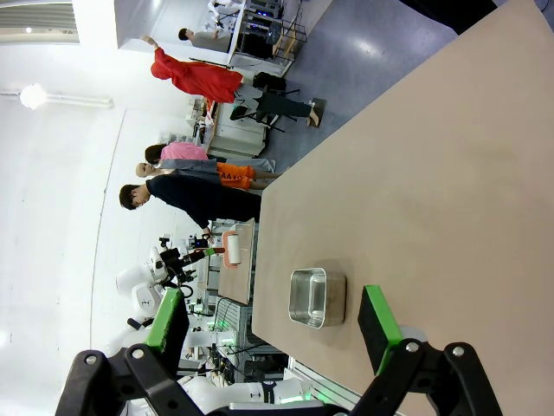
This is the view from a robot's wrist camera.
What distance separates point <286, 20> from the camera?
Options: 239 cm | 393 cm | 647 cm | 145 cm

393 cm

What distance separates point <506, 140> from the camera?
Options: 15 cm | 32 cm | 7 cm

32 cm

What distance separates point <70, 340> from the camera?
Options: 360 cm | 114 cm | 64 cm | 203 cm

360 cm

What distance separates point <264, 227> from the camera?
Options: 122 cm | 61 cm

122 cm

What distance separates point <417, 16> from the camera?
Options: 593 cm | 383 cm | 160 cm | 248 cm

160 cm

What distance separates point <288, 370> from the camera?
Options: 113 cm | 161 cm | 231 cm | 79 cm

113 cm

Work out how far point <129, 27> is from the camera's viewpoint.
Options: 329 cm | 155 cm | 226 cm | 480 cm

329 cm

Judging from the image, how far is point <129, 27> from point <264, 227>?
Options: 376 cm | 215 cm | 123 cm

376 cm

